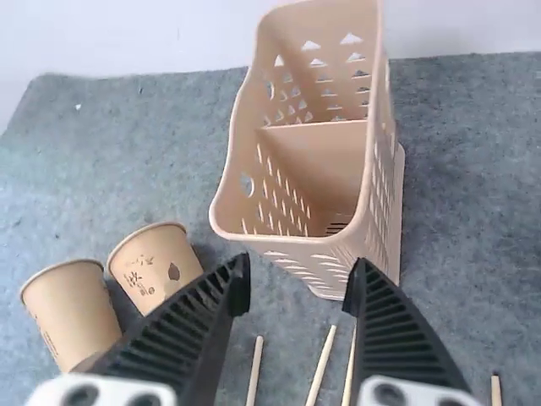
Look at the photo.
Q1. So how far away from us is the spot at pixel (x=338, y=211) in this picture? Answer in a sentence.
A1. Along the camera's viewing axis, the spot at pixel (x=338, y=211) is 33.2 centimetres out.

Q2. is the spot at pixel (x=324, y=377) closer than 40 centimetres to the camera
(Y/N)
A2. Y.

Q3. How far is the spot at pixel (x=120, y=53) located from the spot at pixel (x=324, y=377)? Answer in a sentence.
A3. From the spot at pixel (x=120, y=53) to the spot at pixel (x=324, y=377) it is 44.3 centimetres.

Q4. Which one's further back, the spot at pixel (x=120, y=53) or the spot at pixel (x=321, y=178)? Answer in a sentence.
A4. Of the spot at pixel (x=120, y=53) and the spot at pixel (x=321, y=178), the more remote from the camera is the spot at pixel (x=120, y=53).

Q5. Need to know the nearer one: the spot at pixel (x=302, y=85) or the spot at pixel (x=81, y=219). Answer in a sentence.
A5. From the camera's viewpoint, the closer of the spot at pixel (x=302, y=85) and the spot at pixel (x=81, y=219) is the spot at pixel (x=302, y=85).

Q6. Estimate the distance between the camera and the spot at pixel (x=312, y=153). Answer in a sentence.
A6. The z-distance from the camera to the spot at pixel (x=312, y=153) is 25.5 centimetres.

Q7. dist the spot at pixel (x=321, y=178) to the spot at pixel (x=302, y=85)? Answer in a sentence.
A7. The direct distance between the spot at pixel (x=321, y=178) and the spot at pixel (x=302, y=85) works out to 7.0 centimetres.

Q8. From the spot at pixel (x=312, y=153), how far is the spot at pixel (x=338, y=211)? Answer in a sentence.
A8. The straight-line distance between the spot at pixel (x=312, y=153) and the spot at pixel (x=338, y=211) is 9.2 centimetres.

